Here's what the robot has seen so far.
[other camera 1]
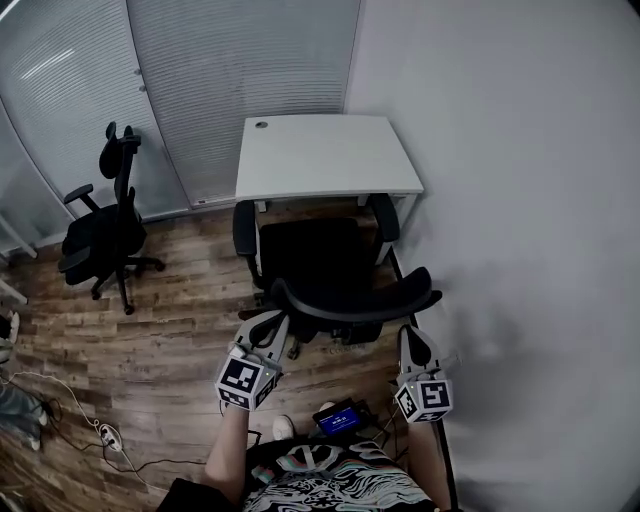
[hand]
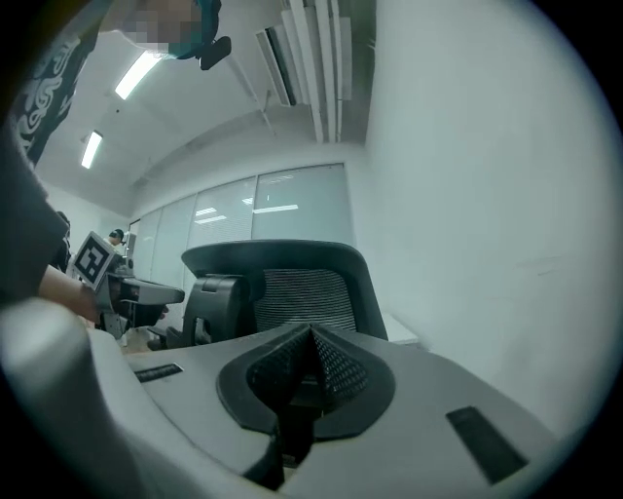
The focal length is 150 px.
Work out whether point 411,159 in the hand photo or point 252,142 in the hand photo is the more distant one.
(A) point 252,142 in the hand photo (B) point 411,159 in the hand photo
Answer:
A
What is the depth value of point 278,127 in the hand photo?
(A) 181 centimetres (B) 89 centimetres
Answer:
A
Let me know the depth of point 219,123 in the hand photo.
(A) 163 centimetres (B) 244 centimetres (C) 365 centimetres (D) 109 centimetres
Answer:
A
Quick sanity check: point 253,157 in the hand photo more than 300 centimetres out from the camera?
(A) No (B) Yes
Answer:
A
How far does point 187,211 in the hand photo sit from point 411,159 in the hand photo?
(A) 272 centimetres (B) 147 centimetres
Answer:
A
